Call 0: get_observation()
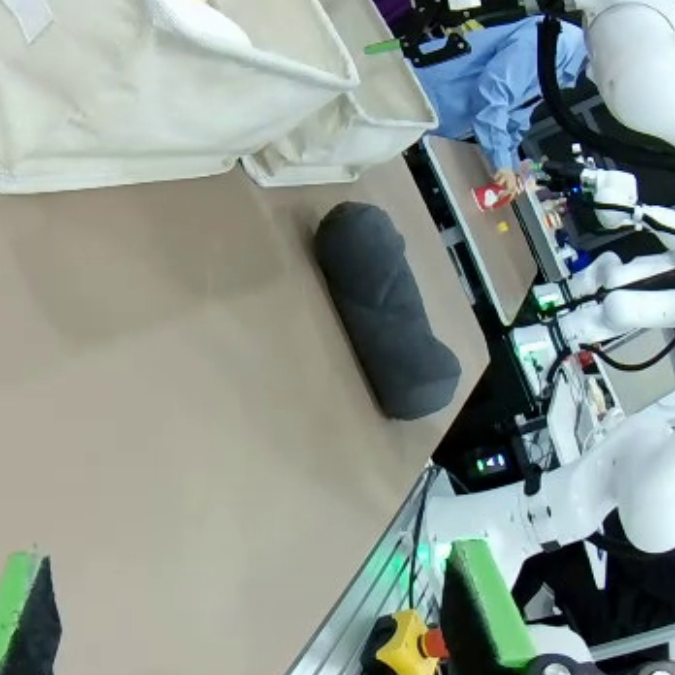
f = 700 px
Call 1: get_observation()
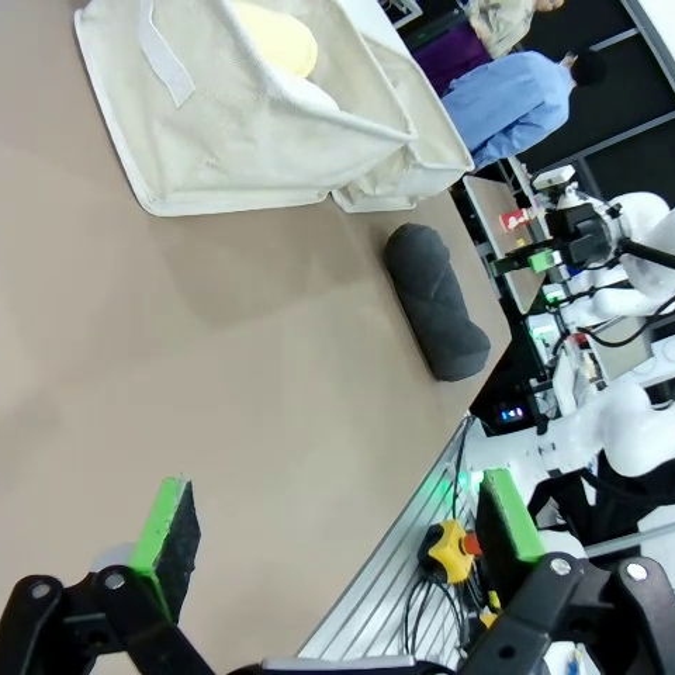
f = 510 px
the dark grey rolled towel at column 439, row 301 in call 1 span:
0.210 m
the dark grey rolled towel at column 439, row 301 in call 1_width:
0.078 m
